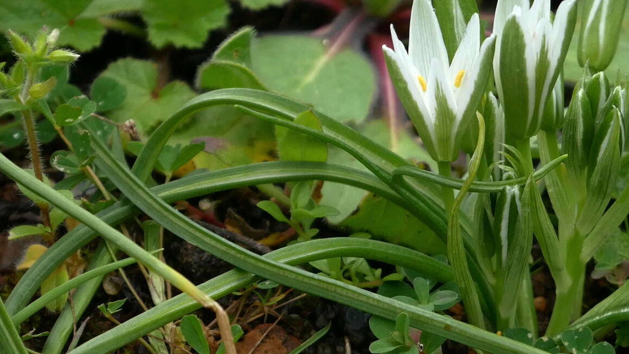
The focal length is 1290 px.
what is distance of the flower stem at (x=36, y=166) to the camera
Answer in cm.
18.4 cm

